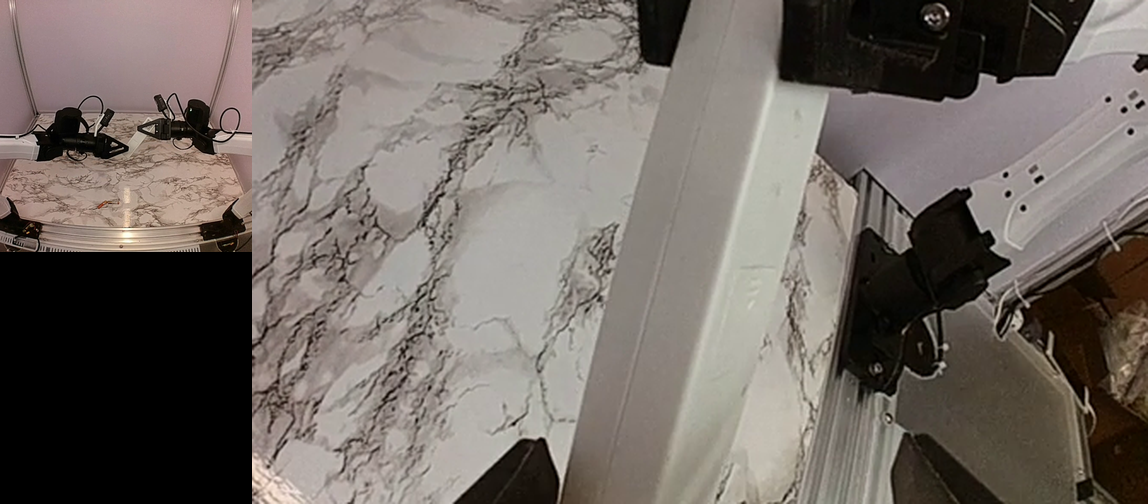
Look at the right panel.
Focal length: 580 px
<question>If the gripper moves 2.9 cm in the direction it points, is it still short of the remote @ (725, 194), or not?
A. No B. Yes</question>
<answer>A.</answer>
